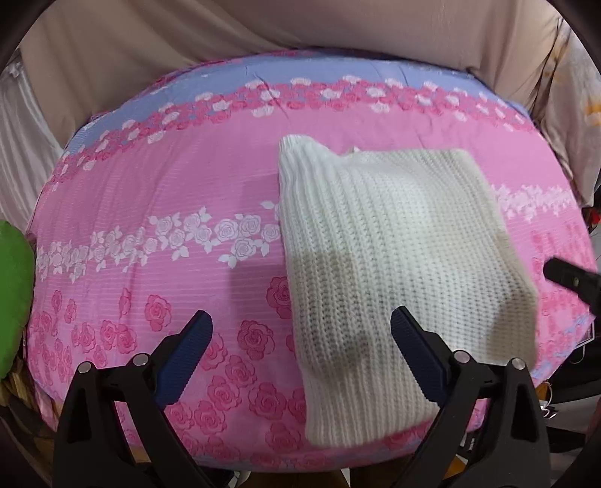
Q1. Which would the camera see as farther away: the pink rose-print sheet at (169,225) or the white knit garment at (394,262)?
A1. The pink rose-print sheet.

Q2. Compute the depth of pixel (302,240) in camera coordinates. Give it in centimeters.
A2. 16.0 centimeters.

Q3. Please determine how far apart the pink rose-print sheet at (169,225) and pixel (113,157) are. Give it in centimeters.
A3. 25.7 centimeters.

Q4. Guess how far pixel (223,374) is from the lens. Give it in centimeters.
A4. 18.0 centimeters.

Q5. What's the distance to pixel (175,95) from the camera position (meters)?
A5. 0.386 meters.

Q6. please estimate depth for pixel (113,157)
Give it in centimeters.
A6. 31.3 centimeters.

